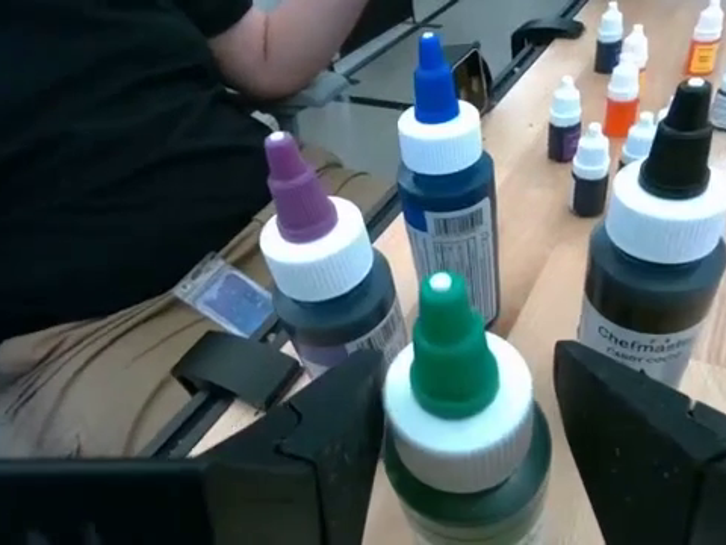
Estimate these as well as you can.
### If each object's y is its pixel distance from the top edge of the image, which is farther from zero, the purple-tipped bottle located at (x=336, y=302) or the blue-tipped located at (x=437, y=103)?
the purple-tipped bottle

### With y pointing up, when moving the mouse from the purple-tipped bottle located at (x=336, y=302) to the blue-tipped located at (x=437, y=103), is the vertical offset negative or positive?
positive

